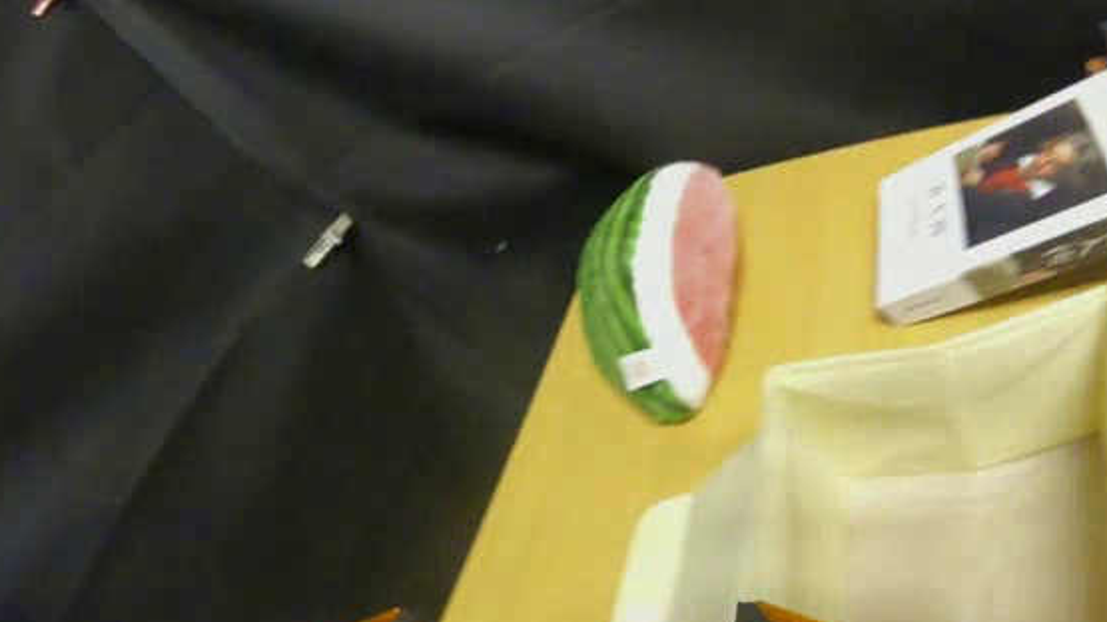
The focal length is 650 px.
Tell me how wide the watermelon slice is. 15.2 cm
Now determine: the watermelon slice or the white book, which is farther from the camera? the watermelon slice
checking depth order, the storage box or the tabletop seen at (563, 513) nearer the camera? the storage box
